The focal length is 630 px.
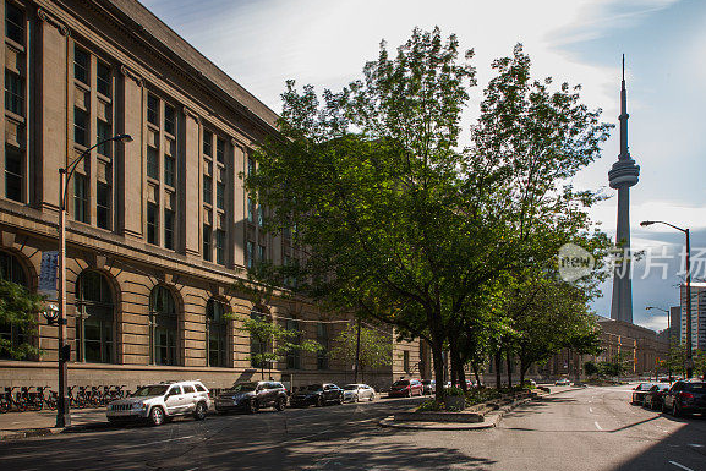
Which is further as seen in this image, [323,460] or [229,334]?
[229,334]

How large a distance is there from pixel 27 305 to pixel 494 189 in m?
17.8

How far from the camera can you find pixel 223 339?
4587cm

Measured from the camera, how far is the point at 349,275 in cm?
2449

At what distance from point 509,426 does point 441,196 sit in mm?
9010

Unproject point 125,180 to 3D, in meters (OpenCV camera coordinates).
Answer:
(-13.21, -3.18, 36.53)

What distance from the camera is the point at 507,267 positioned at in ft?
81.0

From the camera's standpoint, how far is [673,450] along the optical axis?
15389 mm

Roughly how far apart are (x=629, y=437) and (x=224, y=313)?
31915 millimetres

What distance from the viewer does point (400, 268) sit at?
25.3 m

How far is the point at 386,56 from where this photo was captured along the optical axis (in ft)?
83.1

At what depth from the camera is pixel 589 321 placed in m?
50.7

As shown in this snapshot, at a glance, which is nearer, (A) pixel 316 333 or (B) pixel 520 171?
(B) pixel 520 171

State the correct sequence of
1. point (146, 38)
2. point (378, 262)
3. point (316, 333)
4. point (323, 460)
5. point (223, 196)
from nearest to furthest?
point (323, 460) → point (378, 262) → point (146, 38) → point (223, 196) → point (316, 333)

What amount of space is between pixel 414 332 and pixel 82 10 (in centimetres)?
2518

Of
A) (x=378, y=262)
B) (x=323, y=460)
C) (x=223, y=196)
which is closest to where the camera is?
(x=323, y=460)

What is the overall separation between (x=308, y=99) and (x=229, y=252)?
959 inches

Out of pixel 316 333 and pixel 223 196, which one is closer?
pixel 223 196

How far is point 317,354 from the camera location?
5874cm

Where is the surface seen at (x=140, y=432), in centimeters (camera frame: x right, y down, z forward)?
(-724, 670, 2107)

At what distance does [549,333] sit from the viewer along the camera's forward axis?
154ft

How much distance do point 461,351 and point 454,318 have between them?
10.1m

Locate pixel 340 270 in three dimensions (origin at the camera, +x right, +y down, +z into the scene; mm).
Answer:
(-486, 1407, 24848)
